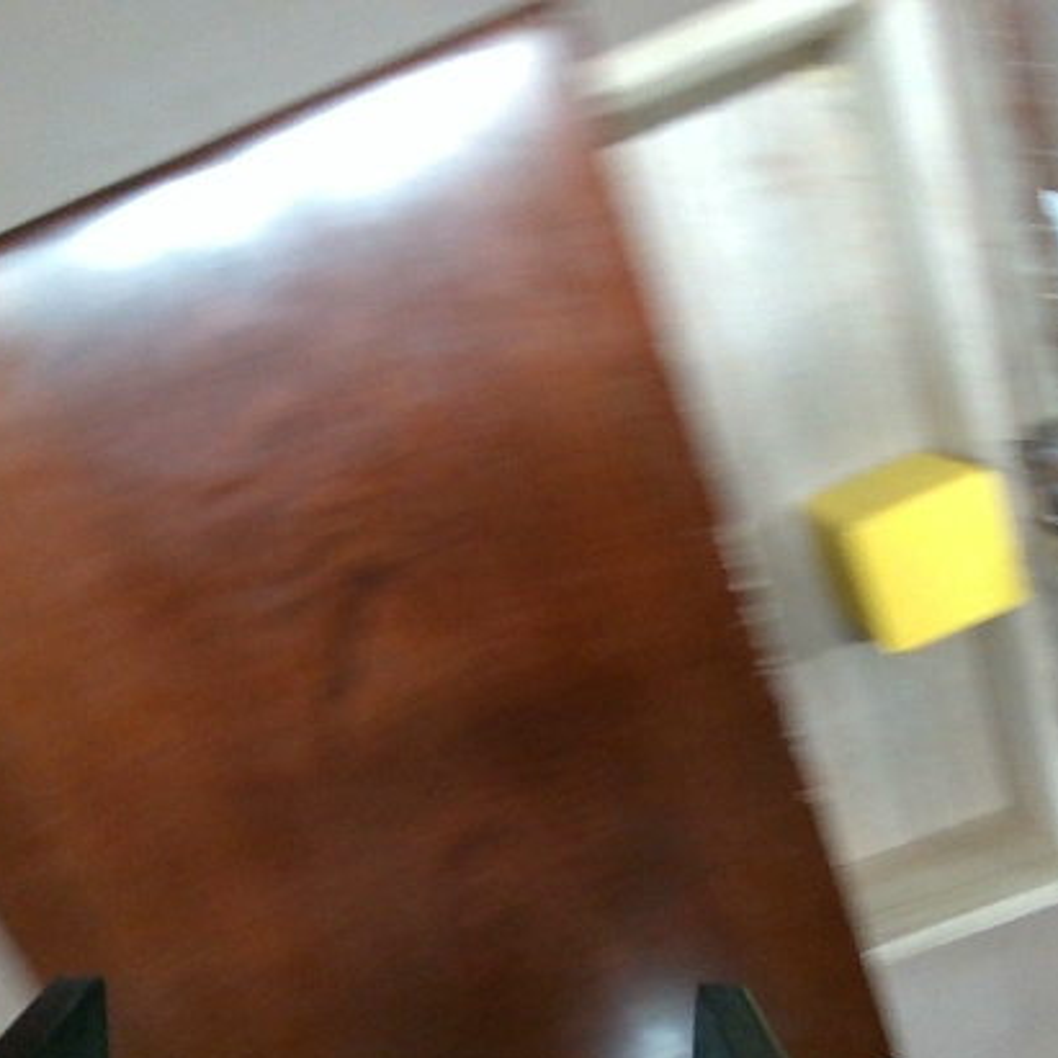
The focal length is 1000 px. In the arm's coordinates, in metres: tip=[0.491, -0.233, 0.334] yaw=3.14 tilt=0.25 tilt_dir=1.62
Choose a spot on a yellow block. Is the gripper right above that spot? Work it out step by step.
Yellow block: pixel (917, 541)
Going straight down, the gripper lands at: (422, 694)
Gap right in the picture ≈ 0.161 m
Gap up in the picture ≈ 0.029 m
Picture right, in the arm's axes = (cos(yaw), sin(yaw)) = (cos(3.14), sin(3.14)) = (-1.000, 0.002)
Picture up, in the arm's axes = (-sin(yaw), cos(yaw)) = (-0.002, -1.000)
Move = gap right × picture right + gap up × picture up = 0.161 × (-1.000, 0.002) + 0.029 × (-0.002, -1.000) = (-0.161, -0.029) m
Target = tip + move = (0.491, -0.233) + (-0.161, -0.029) = (0.330, -0.262) m
Length of the move = √((-0.161)² + (-0.029)²) = 0.164 m
Lined up (within 0.02 m)? 0.164 ≥ 0.02, so no
